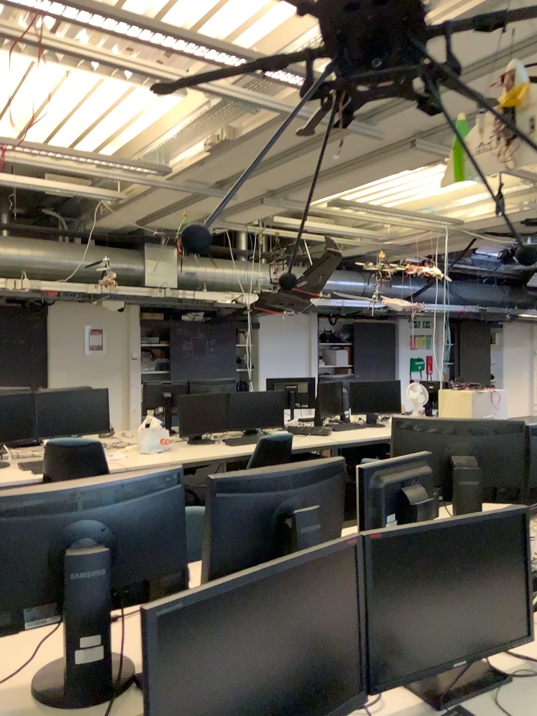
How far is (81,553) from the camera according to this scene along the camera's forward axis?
1.39 m

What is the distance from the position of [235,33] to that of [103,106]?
55.1 inches

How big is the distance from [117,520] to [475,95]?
127 cm

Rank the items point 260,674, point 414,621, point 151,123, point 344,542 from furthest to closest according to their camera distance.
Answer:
point 151,123 → point 414,621 → point 344,542 → point 260,674

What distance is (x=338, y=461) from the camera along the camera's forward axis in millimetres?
2027

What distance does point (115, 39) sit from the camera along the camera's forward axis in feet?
7.99

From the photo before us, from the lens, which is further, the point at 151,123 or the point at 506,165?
the point at 151,123

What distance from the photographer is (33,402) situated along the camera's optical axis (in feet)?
14.5

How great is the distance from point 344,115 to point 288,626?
1130mm

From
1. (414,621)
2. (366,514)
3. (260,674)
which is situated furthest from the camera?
(366,514)

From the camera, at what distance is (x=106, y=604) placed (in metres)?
1.43

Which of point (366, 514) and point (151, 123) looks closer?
point (366, 514)

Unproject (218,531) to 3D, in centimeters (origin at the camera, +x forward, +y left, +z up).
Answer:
(170, 15, -50)

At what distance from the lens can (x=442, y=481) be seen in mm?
2387

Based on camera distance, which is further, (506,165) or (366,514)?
(366,514)

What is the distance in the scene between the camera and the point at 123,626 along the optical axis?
1.65 m

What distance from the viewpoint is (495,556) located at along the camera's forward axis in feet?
5.16

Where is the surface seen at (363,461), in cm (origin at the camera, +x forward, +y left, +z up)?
(205, -32, -36)

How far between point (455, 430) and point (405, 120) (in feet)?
5.86

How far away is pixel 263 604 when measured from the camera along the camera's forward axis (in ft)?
3.80

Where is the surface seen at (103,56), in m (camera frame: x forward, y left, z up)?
(2.49, 0.69, 1.25)

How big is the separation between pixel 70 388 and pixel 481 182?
385 centimetres

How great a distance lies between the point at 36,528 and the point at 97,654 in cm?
33
